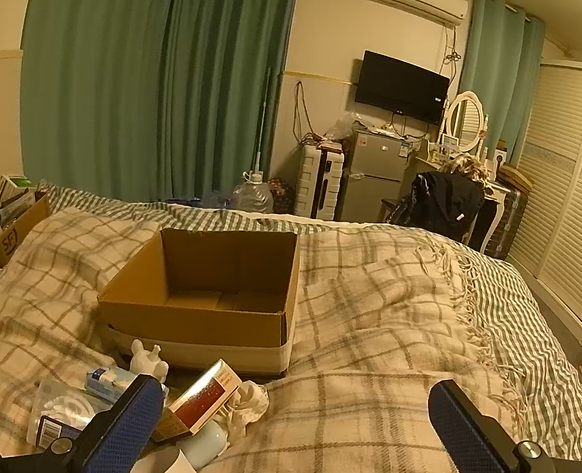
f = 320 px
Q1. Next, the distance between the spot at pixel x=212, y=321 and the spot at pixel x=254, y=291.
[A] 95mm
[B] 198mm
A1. [B] 198mm

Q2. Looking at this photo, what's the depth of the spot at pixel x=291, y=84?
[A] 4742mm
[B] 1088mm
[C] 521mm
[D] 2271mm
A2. [D] 2271mm

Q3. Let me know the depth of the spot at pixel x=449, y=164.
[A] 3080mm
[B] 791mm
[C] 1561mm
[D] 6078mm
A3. [C] 1561mm

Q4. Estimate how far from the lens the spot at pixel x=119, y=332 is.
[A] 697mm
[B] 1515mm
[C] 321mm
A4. [C] 321mm

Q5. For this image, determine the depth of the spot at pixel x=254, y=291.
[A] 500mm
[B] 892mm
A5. [A] 500mm

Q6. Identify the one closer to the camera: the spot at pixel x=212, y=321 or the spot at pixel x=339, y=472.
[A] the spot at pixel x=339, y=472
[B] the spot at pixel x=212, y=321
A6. [A] the spot at pixel x=339, y=472

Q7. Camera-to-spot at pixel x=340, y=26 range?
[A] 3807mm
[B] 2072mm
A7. [B] 2072mm

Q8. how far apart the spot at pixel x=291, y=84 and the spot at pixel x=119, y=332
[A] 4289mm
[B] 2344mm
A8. [B] 2344mm

